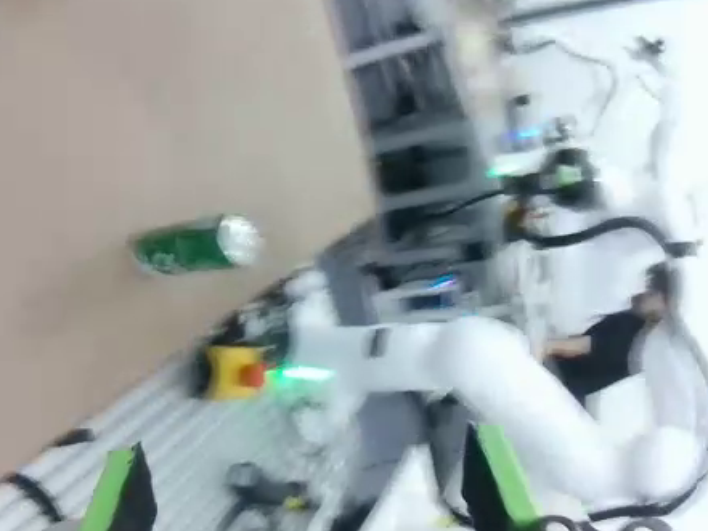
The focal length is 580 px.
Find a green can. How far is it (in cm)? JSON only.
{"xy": [220, 243], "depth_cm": 52.3}
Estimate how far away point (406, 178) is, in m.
2.903
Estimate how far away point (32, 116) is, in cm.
50.3
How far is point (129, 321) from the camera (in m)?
0.590
